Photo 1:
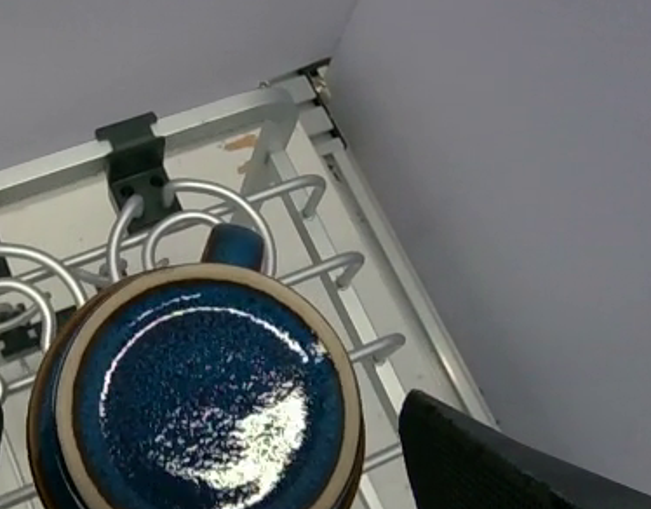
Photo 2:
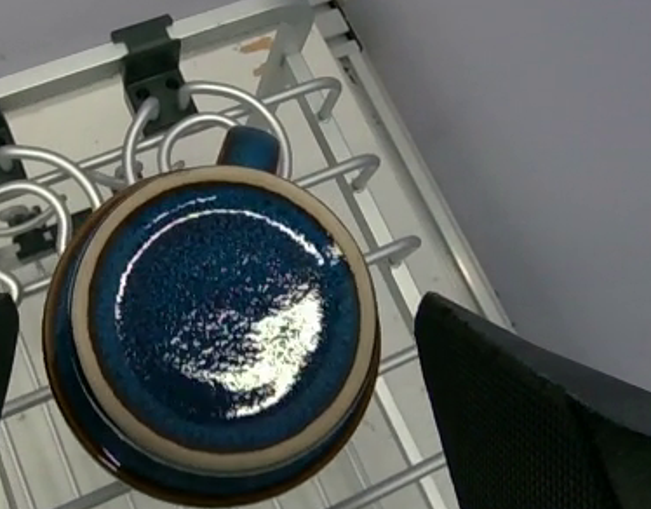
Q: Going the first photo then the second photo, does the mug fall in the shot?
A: no
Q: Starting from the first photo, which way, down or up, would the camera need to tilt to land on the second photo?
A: down
